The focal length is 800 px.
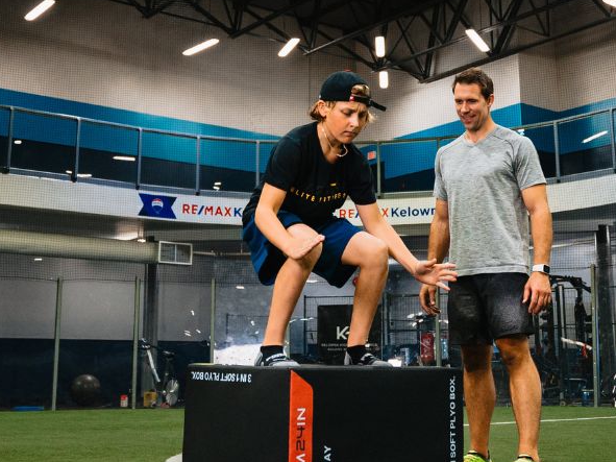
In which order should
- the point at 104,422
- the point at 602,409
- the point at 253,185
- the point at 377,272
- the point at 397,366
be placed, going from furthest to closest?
the point at 253,185, the point at 602,409, the point at 104,422, the point at 377,272, the point at 397,366

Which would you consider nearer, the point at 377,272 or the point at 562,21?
the point at 377,272

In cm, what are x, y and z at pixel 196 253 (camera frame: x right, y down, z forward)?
(-196, 41, 1420)

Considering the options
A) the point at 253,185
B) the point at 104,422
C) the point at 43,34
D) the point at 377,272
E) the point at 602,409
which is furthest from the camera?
the point at 43,34

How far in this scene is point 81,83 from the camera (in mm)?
15981

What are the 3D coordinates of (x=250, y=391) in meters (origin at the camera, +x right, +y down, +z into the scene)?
(-0.15, 0.42, 2.11)

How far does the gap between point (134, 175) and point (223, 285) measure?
2379mm

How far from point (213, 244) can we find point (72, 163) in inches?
130

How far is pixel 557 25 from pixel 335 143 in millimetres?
14768

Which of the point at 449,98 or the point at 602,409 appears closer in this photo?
the point at 602,409

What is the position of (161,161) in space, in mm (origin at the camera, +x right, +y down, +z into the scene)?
(-2353, -1117, 12996)

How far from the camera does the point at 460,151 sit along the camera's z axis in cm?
332

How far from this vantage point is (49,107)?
613 inches

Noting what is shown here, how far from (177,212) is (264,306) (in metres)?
2.27

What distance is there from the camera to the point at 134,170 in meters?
12.8

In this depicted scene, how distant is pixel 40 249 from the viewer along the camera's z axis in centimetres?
1269

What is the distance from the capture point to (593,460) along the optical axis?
3687mm

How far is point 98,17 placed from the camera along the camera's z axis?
53.9 ft

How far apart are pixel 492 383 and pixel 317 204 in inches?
41.4

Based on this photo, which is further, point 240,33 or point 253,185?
point 240,33

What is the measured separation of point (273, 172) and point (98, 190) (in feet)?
33.5

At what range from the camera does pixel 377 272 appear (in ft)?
9.04

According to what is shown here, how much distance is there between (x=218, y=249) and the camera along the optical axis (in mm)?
15063
